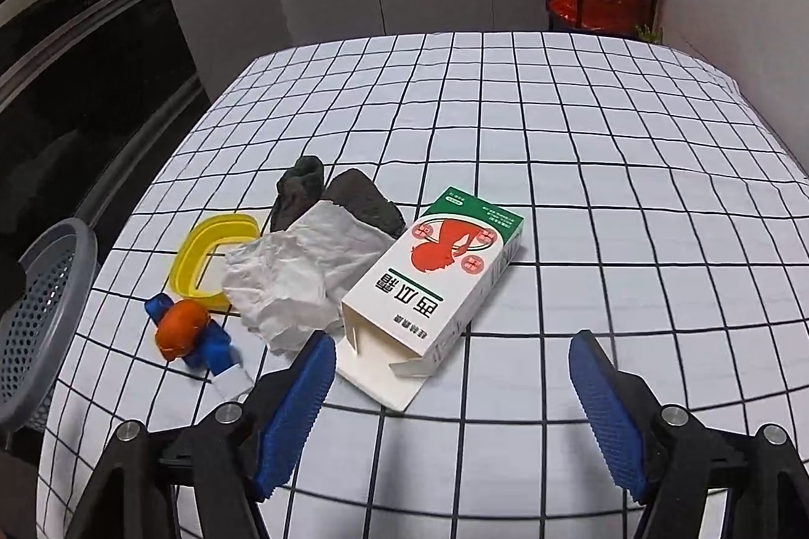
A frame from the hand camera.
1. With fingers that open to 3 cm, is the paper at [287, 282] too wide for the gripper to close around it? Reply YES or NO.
YES
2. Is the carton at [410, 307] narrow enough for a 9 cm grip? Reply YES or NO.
YES
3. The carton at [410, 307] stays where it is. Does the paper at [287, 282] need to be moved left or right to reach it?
right
